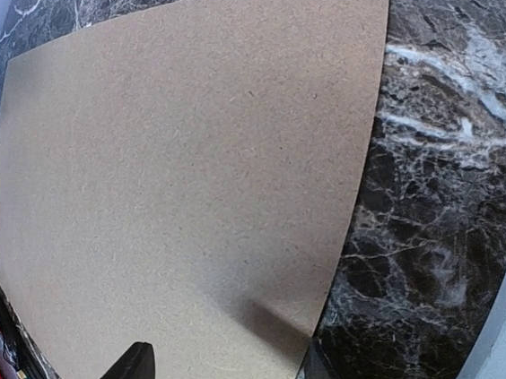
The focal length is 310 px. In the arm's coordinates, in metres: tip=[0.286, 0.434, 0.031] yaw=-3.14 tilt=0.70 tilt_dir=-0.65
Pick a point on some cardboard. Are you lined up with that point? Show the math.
Cardboard: pixel (182, 139)
Spot straight below the gripper: (256, 338)
Offset right in the image: about -0.034 m
Offset up in the image: about 0.076 m
Image right, in the arm's axes = (cos(yaw), sin(yaw)) = (cos(-3.14), sin(-3.14)) = (-1.000, -0.002)
Image up, in the arm's axes = (-sin(yaw), cos(yaw)) = (0.002, -1.000)
Move = offset right * image right + offset up * image up = -0.034 * (-1.000, -0.002) + 0.076 * (0.002, -1.000) = (0.034, -0.076) m
Goal = tip + move = (0.286, 0.434) + (0.034, -0.076) = (0.320, 0.358) m
Length of the move = sqrt(0.034^2 + (-0.076)^2) = 0.083 m
Lined up (within 0.02 m)? 0.083 >= 0.02, so no
